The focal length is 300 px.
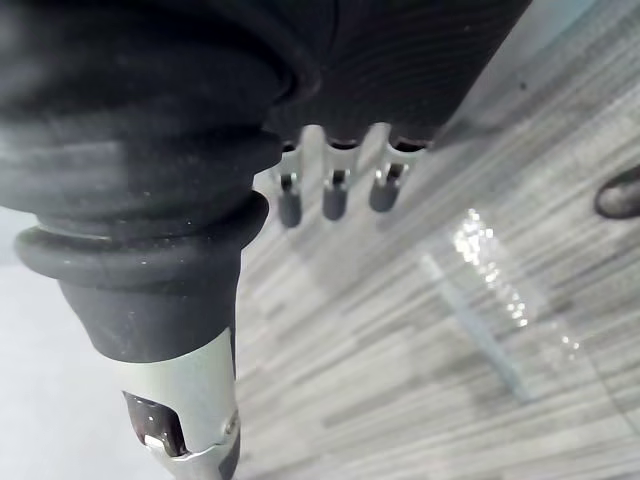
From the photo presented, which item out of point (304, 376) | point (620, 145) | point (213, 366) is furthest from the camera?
point (304, 376)

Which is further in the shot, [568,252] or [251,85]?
[568,252]

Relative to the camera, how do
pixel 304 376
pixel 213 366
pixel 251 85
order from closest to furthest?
pixel 251 85 → pixel 213 366 → pixel 304 376

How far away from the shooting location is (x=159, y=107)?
4.1 centimetres

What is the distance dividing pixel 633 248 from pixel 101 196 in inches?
25.07

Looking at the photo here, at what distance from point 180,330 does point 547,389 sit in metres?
0.65

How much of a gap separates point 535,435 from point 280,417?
1.991ft

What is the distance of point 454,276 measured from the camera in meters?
0.57

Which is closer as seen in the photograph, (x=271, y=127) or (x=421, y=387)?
(x=271, y=127)

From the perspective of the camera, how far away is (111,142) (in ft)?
0.13

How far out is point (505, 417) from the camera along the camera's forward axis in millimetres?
538

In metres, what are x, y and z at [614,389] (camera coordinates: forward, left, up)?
(0.453, -0.468, -0.212)

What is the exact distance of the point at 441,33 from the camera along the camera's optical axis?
0.219ft

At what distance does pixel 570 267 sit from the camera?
47.7 cm

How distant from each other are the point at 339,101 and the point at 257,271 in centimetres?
79.1

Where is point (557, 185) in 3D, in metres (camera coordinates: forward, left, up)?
(0.472, -0.387, 0.106)

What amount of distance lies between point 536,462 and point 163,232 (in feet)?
2.37

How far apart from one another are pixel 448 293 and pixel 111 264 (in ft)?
2.01

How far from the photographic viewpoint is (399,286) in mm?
630

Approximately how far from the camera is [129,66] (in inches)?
1.41

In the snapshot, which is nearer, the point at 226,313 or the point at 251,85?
the point at 251,85

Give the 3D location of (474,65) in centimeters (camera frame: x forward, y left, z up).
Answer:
(7.8, -4.3, 4.9)

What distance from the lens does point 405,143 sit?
0.409 feet
